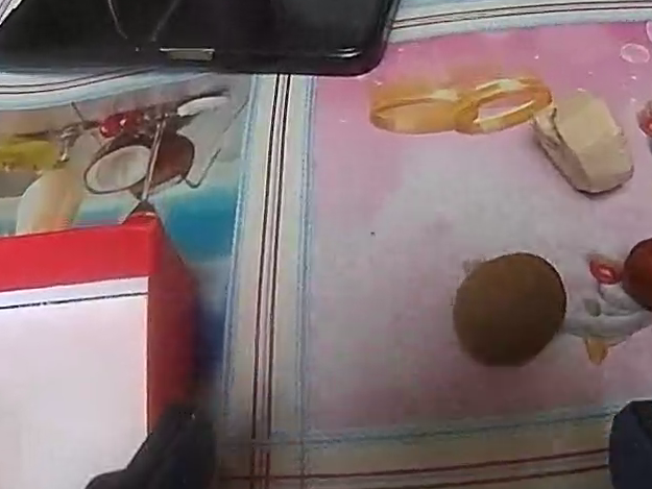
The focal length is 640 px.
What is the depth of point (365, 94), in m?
0.20
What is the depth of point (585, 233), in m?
0.16
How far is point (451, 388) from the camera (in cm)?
14.5
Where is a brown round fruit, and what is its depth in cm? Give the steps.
Position in the image: (509, 304)
Endpoints: (509, 254), (509, 366)
Apparent size = 366 − 254 = 112 px
Physical size ≈ 2.5 cm
Distance = focal length × physical size / apparent size = 640 × 2.5 / 112 = 14.3 cm
